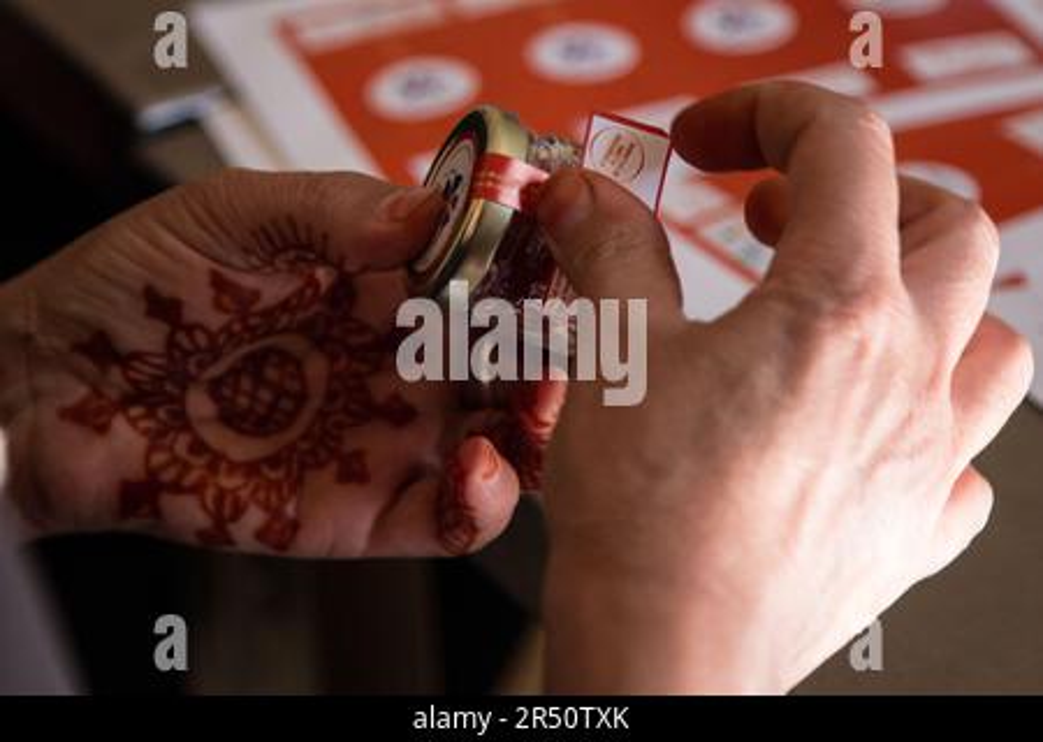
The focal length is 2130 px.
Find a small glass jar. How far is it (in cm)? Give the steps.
Location: (492, 212)
Opposite edges: (483, 297), (504, 112)
Span in pixels = sqrt((504 - 483)^2 + (297 - 112)^2) = 186 px
Actual span: about 4.3 cm
Distance from the camera = focal length * actual span / span in pixels = 2130 * 4.3 / 186 = 49.2 cm
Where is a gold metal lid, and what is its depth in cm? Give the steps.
Location: (467, 209)
Opposite edges: (439, 297), (494, 107)
Span in pixels = sqrt((494 - 439)^2 + (297 - 107)^2) = 198 px
Actual span: about 4.5 cm
Distance from the camera = focal length * actual span / span in pixels = 2130 * 4.5 / 198 = 48.4 cm
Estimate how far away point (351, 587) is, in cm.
71.0
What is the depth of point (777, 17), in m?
0.705
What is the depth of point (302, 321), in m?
0.577
